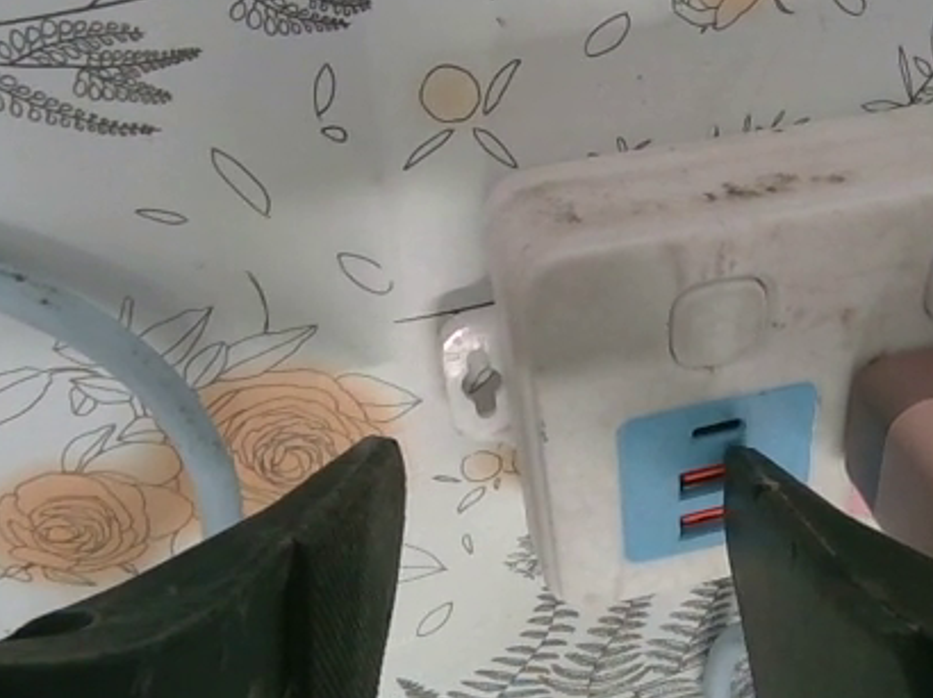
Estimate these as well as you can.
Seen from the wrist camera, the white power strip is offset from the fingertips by 2 cm to the right.
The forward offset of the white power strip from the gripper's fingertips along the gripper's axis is 1 cm.
